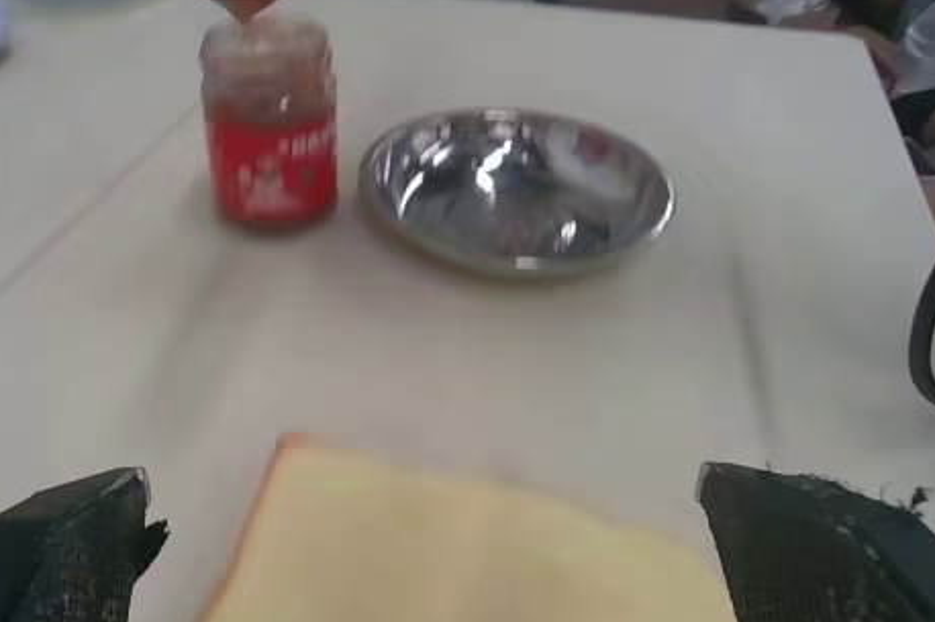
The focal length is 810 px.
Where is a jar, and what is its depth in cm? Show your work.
Pixel: (268, 78)
Endpoints: (260, 17), (283, 224)
Apparent span = √((283 − 260)² + (224 − 17)²) = 208 px
True span ≈ 8.5 cm
Depth = focal length × true span ÷ apparent span = 810 × 8.5 ÷ 208 = 33.1 cm
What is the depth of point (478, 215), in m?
0.374
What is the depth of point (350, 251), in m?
0.360
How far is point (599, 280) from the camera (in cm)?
34.7
